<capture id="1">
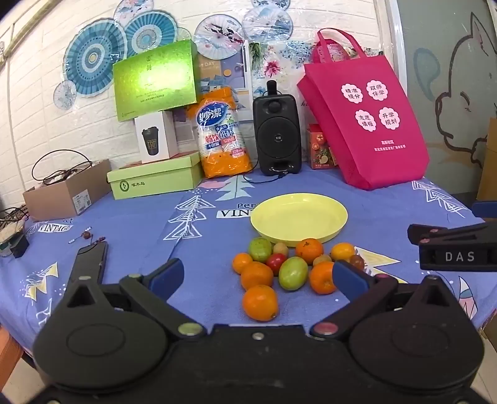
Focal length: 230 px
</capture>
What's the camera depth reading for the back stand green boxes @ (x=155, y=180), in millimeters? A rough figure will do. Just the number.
624
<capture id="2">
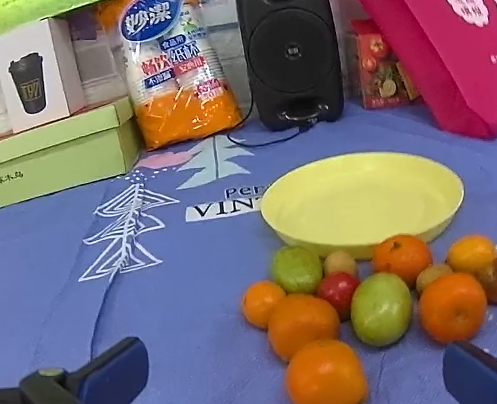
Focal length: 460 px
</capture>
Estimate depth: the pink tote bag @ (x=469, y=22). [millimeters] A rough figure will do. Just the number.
539
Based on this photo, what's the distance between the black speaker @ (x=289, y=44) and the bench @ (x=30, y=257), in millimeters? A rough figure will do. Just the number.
420
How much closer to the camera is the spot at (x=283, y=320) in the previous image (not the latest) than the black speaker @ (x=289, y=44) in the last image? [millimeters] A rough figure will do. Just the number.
353
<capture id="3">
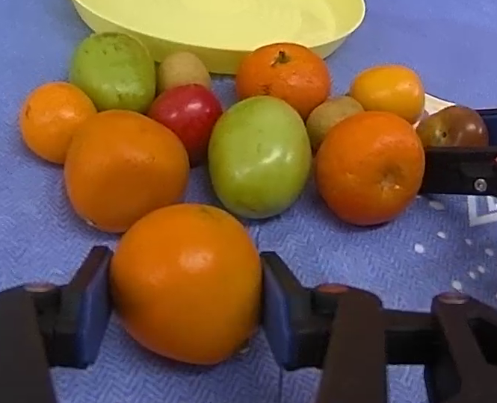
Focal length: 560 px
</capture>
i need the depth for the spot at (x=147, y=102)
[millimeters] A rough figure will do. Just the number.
222
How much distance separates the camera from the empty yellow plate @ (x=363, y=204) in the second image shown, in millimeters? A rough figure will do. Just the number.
424
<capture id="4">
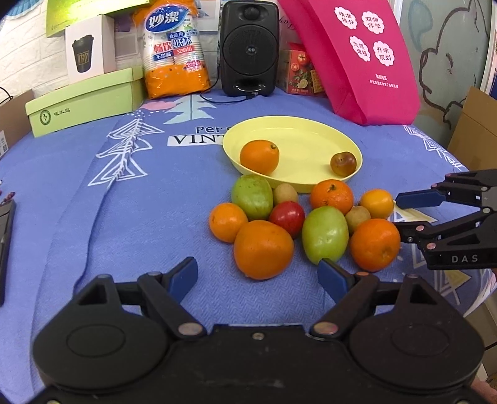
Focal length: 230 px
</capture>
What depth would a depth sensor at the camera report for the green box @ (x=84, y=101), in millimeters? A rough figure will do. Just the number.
340
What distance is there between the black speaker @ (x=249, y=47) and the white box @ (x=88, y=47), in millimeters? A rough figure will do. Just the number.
356
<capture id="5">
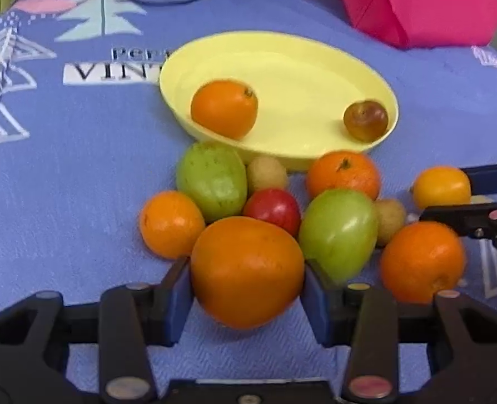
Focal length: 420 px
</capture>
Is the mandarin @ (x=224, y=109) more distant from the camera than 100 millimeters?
yes
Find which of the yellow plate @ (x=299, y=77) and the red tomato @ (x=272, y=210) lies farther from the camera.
yellow plate
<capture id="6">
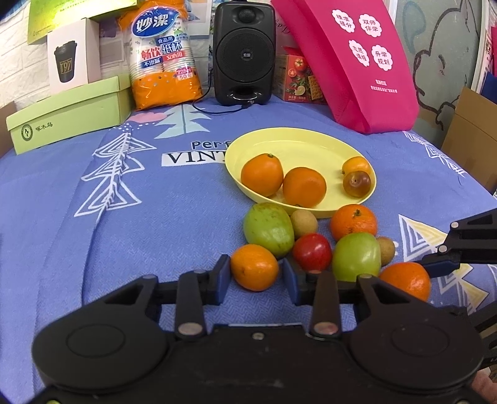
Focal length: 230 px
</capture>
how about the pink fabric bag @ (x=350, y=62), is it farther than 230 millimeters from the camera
yes
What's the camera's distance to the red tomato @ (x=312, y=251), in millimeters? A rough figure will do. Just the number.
157
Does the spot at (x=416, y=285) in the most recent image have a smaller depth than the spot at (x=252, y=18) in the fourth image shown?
yes
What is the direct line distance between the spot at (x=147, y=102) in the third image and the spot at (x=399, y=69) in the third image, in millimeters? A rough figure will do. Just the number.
116
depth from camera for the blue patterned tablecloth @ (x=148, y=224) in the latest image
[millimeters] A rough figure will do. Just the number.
191
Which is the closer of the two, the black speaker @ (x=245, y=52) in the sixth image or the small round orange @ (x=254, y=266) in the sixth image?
small round orange
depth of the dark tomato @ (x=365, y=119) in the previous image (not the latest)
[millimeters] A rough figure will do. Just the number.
276
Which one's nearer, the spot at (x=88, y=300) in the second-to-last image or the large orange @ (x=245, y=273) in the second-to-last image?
large orange @ (x=245, y=273) in the second-to-last image
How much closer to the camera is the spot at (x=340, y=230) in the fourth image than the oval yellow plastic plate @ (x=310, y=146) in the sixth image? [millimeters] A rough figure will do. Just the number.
177
